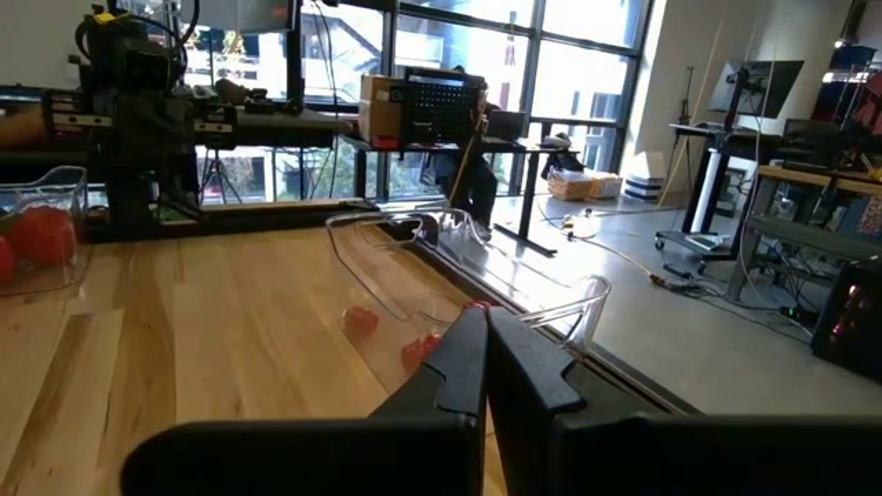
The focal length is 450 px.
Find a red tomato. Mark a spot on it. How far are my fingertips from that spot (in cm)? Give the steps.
Where the fingertips would meet: at (492, 326), depth ≈ 10.9 cm
Red tomato: at (42, 236), depth ≈ 48.1 cm
Ahead = object depth - fingertip depth = 48.1 - 10.9 = 37.2 cm
Right of the fingertips ≈ -45.4 cm
Down from the fingertips ≈ -3.3 cm
Distance = √(ahead² + right² + down²) = √(37.2² + (-45.4)² + (-3.3)²) = 58.8 cm
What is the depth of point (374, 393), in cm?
37.3
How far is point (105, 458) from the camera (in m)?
0.286
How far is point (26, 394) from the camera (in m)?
0.330
